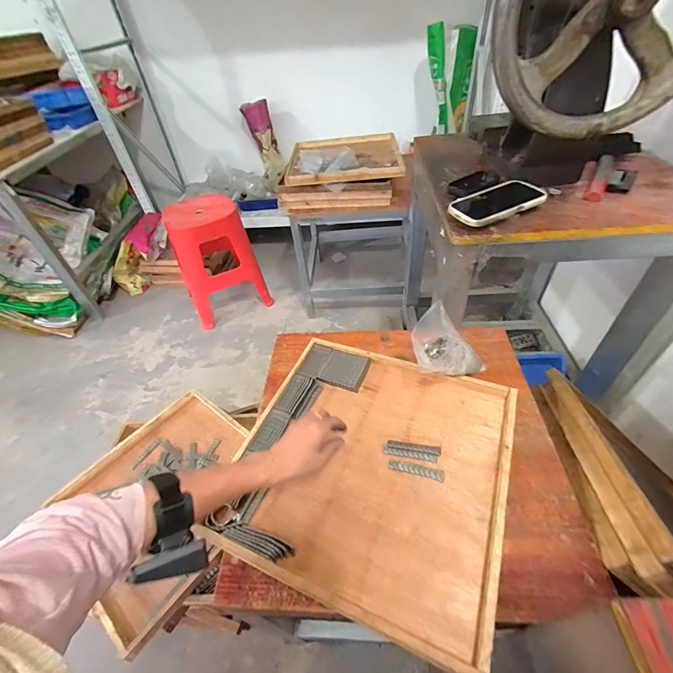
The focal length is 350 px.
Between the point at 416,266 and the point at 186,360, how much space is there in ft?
3.34

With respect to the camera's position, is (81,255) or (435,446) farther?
(81,255)

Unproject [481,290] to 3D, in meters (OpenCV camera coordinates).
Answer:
(0.640, -0.203, 1.523)

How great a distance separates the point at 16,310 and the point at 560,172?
201.5 cm

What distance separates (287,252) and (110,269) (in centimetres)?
91.7

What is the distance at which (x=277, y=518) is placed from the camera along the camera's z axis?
49.8 cm

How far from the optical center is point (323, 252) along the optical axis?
1.89m

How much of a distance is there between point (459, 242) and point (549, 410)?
0.38 m

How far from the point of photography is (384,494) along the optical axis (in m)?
0.51

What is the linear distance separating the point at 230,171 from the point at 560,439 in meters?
2.07

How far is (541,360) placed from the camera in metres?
1.10

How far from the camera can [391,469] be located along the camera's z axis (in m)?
0.54

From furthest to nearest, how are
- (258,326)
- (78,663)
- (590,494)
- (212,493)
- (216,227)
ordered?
(258,326)
(216,227)
(78,663)
(590,494)
(212,493)

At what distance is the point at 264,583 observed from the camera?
1.492 feet

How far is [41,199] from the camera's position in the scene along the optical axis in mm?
1593

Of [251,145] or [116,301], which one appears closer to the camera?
[116,301]

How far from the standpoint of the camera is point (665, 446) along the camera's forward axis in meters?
0.81

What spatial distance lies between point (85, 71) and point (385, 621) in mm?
1989

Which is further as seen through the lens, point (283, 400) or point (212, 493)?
point (283, 400)

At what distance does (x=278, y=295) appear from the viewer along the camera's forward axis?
174.6cm

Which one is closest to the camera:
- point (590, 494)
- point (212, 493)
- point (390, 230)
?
point (212, 493)

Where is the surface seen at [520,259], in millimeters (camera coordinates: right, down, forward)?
(324, -135, 607)

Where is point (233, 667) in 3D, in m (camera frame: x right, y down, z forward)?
(-0.235, 0.754, 0.788)
